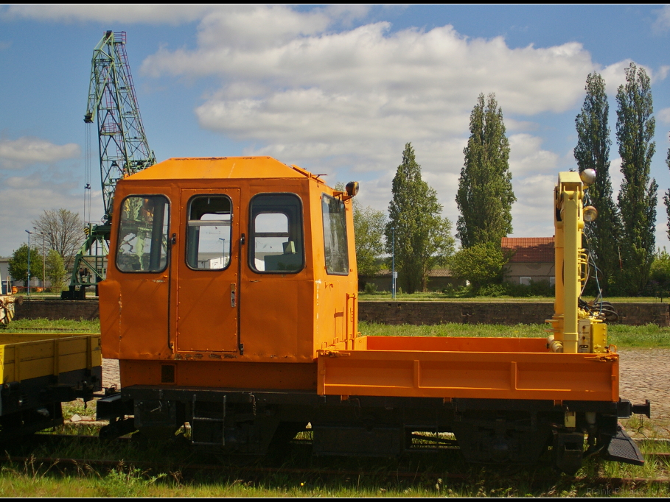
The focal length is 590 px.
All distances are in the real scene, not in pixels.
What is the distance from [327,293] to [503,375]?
1.89 meters

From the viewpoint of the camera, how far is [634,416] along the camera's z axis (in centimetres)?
824

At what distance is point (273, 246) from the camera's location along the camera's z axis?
5847mm

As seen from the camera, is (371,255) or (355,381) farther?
(371,255)

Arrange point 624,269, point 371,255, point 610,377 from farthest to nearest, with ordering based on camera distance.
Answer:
point 371,255
point 624,269
point 610,377

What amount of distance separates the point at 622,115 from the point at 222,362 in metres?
50.9

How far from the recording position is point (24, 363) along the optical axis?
21.5 ft

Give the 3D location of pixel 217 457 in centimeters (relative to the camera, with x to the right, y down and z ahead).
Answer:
(-125, 220, 627)

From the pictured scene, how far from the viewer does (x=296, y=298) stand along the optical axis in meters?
5.72

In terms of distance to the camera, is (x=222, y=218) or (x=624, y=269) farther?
(x=624, y=269)

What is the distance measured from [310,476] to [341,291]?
77.2 inches

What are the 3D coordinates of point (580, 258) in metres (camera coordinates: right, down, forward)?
(2.59, 0.08, 6.13)

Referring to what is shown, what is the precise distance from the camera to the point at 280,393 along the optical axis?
5.71 metres

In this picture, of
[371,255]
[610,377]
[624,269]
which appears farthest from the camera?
[371,255]

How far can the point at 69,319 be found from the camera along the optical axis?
22.9m

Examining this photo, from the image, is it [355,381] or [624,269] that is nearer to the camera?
[355,381]

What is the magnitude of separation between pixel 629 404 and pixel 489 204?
4738 cm

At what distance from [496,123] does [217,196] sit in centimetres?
5021

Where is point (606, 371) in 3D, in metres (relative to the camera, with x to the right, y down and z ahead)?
(2.46, 1.09, 5.25)

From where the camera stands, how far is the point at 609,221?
46.9 meters

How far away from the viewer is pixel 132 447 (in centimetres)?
678

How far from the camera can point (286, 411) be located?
584 centimetres

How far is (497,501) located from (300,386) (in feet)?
7.05
